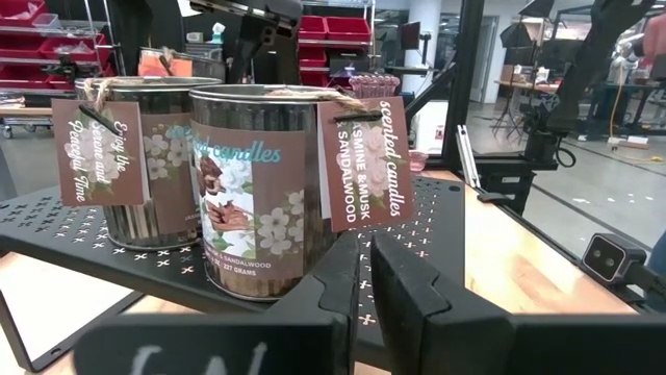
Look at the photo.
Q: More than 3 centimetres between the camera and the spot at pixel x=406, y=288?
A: yes
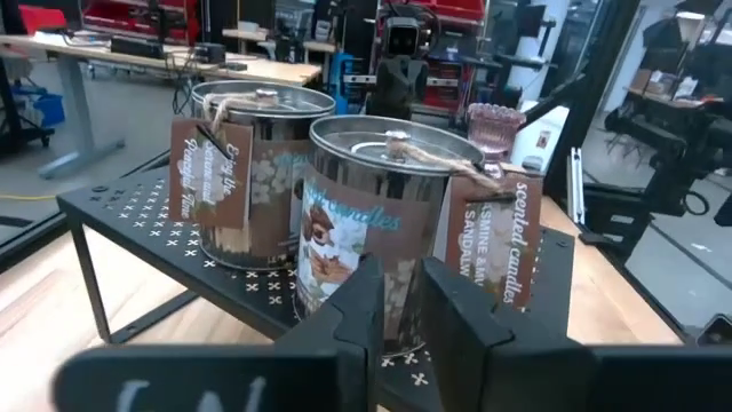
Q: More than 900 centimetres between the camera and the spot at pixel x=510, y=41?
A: no
